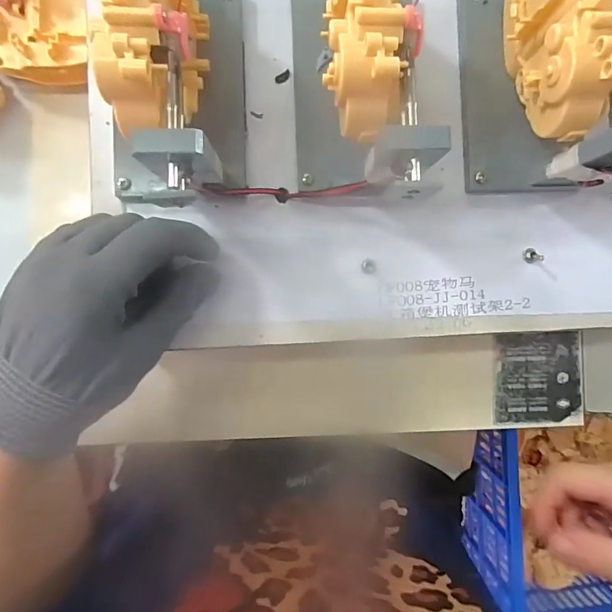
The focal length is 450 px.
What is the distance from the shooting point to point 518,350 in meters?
0.330

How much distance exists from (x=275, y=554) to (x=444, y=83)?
284 millimetres

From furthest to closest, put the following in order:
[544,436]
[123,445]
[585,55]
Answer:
[544,436] → [123,445] → [585,55]

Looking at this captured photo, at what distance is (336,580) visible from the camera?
0.777 feet

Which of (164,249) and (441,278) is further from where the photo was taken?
(441,278)

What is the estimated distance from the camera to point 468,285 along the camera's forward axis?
25.7cm

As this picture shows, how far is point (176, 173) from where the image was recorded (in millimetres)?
177

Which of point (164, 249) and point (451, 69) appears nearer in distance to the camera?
point (164, 249)

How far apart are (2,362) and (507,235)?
0.264 meters

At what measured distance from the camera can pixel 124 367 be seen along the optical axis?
0.708ft

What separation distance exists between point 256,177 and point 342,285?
79 mm

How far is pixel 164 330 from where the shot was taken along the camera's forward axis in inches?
8.92

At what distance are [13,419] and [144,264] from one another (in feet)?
0.279

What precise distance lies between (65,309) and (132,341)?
3.4 centimetres

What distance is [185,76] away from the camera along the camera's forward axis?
0.625ft

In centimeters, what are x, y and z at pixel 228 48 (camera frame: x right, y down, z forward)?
(-4.3, -14.6, 24.2)

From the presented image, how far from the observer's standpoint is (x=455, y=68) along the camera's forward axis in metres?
0.249

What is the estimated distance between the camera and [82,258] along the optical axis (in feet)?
0.645

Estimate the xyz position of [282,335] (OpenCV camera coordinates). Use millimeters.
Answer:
(-13, 15, 257)

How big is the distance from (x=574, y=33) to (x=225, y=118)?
0.572ft

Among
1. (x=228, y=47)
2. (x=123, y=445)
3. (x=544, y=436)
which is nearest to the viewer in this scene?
(x=228, y=47)

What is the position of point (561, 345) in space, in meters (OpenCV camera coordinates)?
(0.192, 0.029, 0.330)
